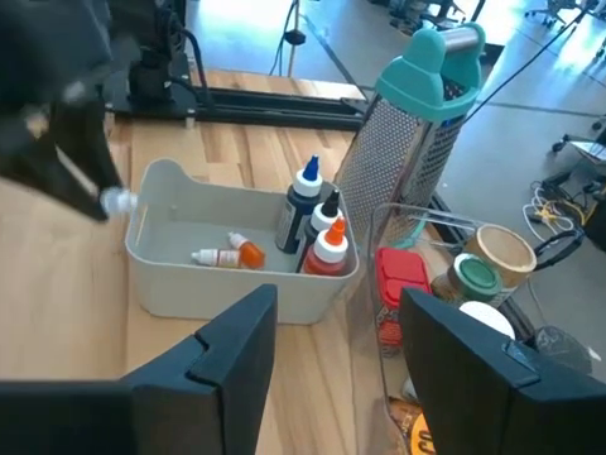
Out of the grey plastic tray at pixel column 187, row 215 and the white cap at pixel column 330, row 252, the one positioned farther from the gripper's fingertips is the grey plastic tray.
The grater at pixel column 428, row 84 is the target; the vertical direction the white cap at pixel column 330, row 252 needs to travel in the image is up.
In the image, the sideways direction away from the grater at pixel column 428, row 84 for the gripper is left.
